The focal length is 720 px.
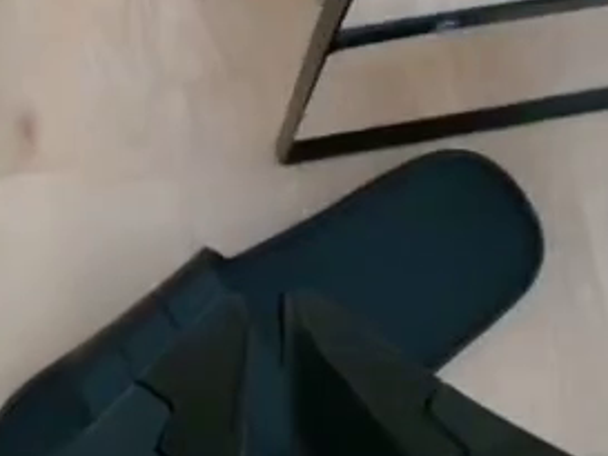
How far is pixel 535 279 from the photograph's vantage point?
14.31 inches

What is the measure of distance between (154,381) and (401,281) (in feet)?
0.843

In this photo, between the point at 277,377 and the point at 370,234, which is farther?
the point at 370,234

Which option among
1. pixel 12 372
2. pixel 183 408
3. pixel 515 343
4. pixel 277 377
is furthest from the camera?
pixel 515 343

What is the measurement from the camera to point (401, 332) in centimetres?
31.9

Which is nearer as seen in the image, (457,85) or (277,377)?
(277,377)

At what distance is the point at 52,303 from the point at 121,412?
28.1 centimetres

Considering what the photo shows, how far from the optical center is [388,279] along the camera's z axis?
12.70 inches

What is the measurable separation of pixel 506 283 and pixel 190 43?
18.6 cm

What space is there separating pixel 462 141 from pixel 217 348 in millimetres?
303

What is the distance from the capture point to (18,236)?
1.078 ft

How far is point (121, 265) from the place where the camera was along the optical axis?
33.5 cm

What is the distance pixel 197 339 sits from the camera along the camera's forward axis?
85 millimetres

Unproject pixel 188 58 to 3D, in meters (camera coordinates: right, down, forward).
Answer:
(-0.058, -0.084, 0.352)

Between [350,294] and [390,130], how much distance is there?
0.090 metres

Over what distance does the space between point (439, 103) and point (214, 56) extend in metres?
0.113

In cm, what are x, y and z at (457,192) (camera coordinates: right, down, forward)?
(6.7, -1.6, 33.6)

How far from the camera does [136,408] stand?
67mm

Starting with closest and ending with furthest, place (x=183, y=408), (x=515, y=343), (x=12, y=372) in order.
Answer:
(x=183, y=408), (x=12, y=372), (x=515, y=343)

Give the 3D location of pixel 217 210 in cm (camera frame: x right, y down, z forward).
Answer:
(-4.3, -0.9, 34.5)

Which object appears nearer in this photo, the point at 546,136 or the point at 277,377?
the point at 277,377

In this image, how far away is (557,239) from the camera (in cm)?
36.8

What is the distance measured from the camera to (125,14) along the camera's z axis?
1.150 ft
